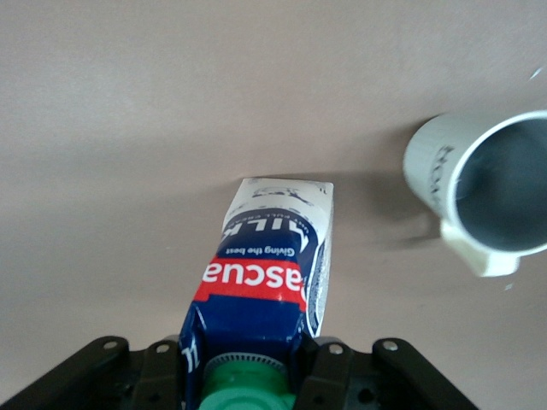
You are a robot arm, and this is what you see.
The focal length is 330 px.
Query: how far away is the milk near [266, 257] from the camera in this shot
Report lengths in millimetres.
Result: Maybe 143 mm.
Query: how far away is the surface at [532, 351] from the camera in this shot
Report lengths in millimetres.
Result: Maybe 322 mm.
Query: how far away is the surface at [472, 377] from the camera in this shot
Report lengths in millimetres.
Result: Maybe 336 mm.
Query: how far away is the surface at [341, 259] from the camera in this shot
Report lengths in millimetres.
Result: Maybe 306 mm.
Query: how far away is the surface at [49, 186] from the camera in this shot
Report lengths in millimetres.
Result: Maybe 306 mm.
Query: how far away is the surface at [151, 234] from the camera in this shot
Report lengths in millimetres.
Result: Maybe 313 mm.
